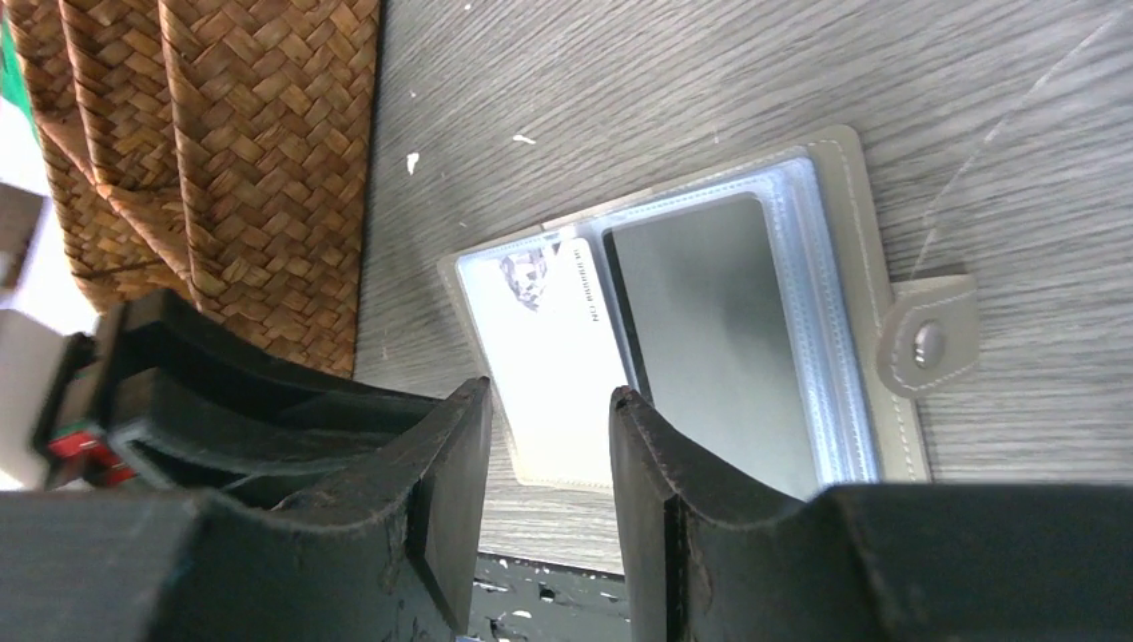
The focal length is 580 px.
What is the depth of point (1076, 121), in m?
0.115
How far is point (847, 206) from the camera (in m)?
0.146
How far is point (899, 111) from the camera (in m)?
0.133
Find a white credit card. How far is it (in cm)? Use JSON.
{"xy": [532, 290], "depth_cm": 20.7}
